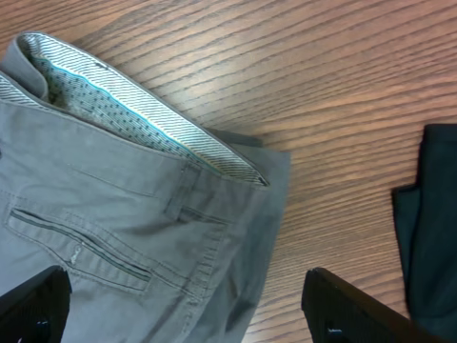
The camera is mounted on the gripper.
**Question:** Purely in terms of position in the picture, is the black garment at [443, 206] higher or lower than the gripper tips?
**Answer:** Higher

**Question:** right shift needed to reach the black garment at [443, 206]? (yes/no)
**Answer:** Yes

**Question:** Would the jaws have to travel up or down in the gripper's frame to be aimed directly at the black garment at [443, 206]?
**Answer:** Down

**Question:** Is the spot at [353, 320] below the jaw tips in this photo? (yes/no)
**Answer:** Yes

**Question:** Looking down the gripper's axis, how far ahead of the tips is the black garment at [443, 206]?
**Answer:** 15.5 centimeters

